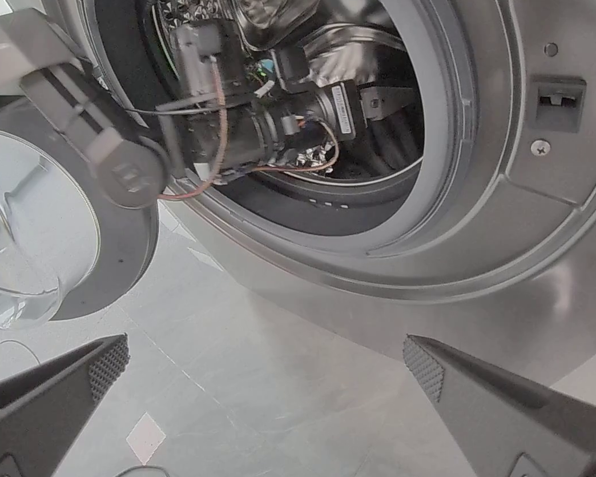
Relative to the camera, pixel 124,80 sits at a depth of 235 mm.
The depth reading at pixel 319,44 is 403 mm.
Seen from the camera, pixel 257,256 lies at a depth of 399 mm.
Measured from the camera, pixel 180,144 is 205 mm away.
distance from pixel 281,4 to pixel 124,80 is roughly 288 mm
